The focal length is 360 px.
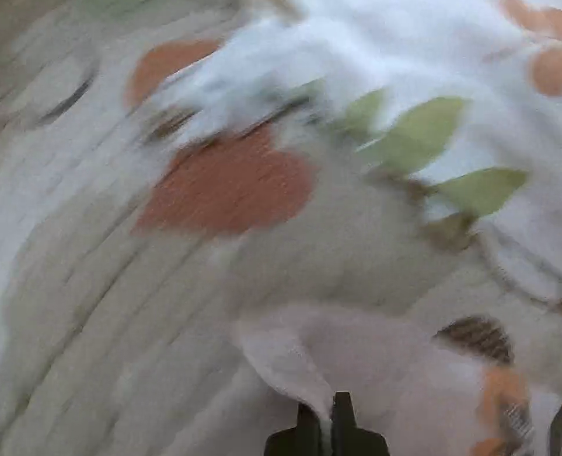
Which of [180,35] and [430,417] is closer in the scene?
[430,417]

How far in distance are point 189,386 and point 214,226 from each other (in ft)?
0.247

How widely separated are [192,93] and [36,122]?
0.387 feet

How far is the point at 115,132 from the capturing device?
0.663 feet

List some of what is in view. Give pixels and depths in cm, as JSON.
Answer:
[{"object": "pink garment", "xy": [355, 348], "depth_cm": 13.9}]

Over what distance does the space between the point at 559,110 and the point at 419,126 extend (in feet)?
0.257

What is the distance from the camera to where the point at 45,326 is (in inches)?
5.42

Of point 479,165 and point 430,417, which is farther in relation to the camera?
point 479,165

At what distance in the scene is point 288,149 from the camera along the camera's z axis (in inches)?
7.85

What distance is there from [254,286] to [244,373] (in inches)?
1.54

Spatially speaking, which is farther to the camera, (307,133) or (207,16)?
(207,16)

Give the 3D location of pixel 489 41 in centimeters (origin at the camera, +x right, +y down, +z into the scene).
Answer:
(10.2, -10.6, 14.7)

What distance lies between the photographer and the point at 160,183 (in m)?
0.183

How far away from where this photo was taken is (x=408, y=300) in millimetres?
156

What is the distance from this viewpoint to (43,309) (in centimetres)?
14.1

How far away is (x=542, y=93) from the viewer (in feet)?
0.451

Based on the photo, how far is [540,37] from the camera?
0.419 feet

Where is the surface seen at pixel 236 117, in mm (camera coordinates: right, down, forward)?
(-27, -66, 204)
